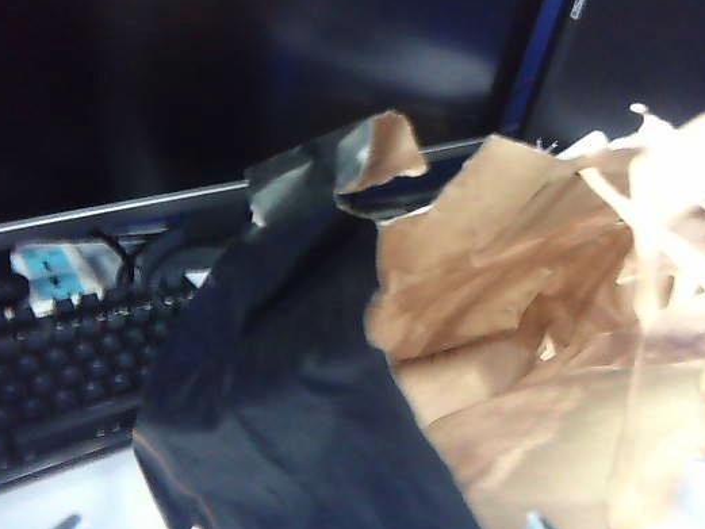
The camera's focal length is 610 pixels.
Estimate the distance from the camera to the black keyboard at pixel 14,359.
17.8 inches or so.
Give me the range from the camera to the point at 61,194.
The depth is 16.5 inches.
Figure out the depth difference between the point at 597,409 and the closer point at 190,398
My estimate is 1.4 inches.
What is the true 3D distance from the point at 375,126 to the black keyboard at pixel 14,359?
Around 14.1 inches, point to point.
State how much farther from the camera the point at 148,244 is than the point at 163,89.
About 7.0 inches.
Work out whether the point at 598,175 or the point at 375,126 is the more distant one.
I think the point at 598,175.
